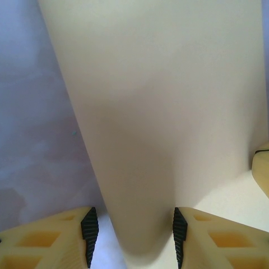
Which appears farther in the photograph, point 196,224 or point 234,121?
point 234,121

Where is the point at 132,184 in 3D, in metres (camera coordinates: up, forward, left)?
(-0.022, 0.095, 0.001)

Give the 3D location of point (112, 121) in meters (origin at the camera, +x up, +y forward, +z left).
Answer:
(0.005, 0.086, 0.009)

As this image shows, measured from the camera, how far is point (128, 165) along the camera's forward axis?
9.3 cm

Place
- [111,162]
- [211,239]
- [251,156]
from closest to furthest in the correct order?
[211,239], [111,162], [251,156]

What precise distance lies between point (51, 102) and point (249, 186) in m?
0.110

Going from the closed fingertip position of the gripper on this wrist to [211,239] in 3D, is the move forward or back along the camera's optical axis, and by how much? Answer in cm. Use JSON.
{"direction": "back", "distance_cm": 2.9}

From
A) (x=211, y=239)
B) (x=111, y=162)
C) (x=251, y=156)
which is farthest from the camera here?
(x=251, y=156)

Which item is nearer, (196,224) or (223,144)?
(196,224)

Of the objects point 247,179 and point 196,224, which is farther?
point 247,179

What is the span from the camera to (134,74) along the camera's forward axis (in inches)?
3.33

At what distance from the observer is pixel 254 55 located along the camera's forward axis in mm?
102

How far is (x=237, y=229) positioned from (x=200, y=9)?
0.082 meters

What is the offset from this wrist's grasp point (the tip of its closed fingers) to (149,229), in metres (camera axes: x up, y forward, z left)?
(-0.010, 0.010, -0.007)

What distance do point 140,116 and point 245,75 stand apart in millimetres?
55

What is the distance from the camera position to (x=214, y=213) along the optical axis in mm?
116

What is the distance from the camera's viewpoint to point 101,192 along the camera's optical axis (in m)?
0.091

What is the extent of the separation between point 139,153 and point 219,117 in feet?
0.137

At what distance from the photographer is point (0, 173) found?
76 millimetres

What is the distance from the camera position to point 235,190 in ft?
0.386

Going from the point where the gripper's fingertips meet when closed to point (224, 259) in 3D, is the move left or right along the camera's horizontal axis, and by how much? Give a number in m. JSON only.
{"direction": "right", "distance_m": 0.023}

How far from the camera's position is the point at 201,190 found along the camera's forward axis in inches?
4.30

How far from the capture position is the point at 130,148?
0.091 metres

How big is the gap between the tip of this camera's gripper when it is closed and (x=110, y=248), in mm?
21

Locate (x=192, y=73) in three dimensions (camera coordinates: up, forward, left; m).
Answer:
(0.026, 0.093, -0.024)

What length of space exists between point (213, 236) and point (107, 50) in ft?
0.238

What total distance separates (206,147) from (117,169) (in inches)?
1.73
